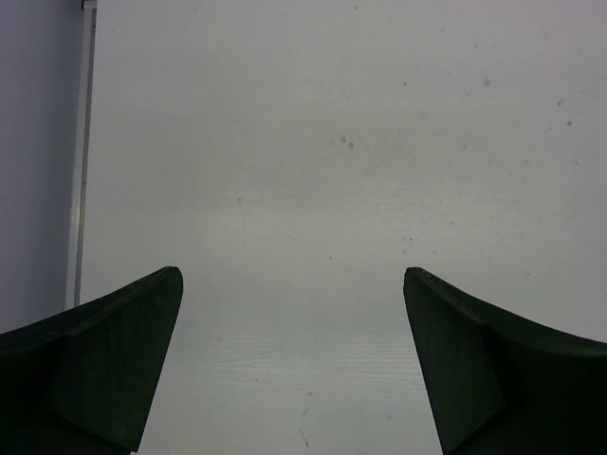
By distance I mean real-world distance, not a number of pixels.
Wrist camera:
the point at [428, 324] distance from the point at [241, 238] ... 0.321 m
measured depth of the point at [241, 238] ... 0.420 m
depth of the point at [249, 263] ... 0.419 m
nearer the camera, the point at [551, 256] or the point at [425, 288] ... The point at [425, 288]
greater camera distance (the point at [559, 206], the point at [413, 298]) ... The point at [559, 206]
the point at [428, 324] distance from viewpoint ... 0.121 m
